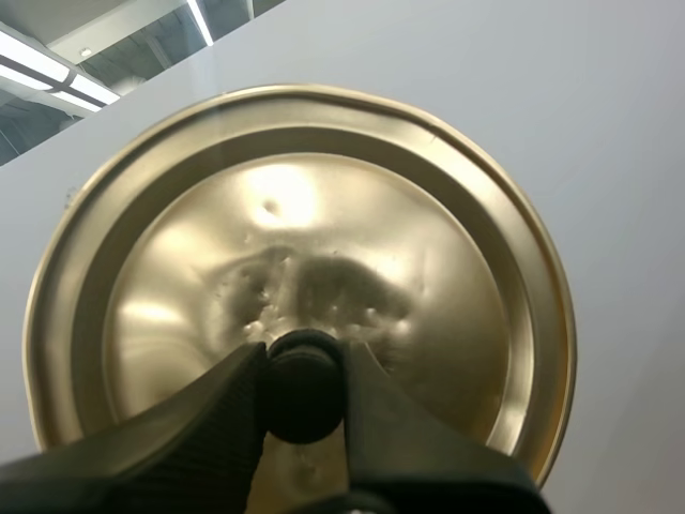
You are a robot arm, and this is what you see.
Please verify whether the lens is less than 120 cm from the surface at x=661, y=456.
yes

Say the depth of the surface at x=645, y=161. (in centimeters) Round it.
40 cm

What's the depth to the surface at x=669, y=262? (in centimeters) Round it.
42 cm

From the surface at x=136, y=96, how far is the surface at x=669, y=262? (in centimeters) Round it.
55 cm

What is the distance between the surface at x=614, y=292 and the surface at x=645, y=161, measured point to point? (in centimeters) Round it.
13 cm

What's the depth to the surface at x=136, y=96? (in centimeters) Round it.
39 cm

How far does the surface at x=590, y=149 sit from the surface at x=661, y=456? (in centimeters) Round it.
36 cm

